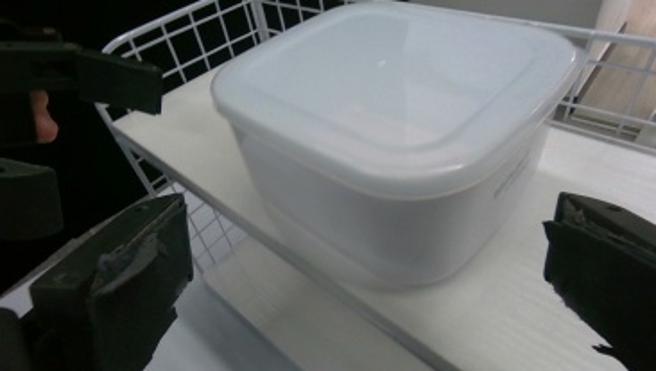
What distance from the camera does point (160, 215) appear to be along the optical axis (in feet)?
0.256

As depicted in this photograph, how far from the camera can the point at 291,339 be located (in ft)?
1.123

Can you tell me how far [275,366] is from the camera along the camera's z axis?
0.341 meters

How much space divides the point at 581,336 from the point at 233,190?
16.6cm

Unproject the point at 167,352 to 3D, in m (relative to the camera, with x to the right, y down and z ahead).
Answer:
(-0.149, 0.155, 0.363)

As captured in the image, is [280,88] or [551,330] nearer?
[551,330]

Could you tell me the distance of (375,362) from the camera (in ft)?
1.038

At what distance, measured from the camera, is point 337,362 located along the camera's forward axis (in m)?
0.321

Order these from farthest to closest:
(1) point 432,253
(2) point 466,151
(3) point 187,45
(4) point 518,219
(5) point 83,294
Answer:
(3) point 187,45 → (4) point 518,219 → (1) point 432,253 → (2) point 466,151 → (5) point 83,294

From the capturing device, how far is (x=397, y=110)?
13.6 centimetres

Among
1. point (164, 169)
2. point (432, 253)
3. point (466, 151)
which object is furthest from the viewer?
point (164, 169)

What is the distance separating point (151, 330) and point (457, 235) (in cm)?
10.1

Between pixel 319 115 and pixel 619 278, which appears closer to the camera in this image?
pixel 619 278

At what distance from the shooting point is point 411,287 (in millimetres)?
152

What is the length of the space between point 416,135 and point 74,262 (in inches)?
3.79

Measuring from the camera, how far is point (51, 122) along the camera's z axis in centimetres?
20.1

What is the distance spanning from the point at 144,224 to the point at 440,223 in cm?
8.9

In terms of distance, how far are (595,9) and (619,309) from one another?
5.413ft

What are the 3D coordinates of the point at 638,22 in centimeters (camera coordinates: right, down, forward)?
(161.4, -84.7, 197.9)

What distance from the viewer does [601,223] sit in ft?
0.249

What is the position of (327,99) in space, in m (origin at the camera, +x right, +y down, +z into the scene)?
(0.000, -0.032, 0.147)

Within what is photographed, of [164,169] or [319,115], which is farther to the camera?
[164,169]

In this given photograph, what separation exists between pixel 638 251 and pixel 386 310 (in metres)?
0.095
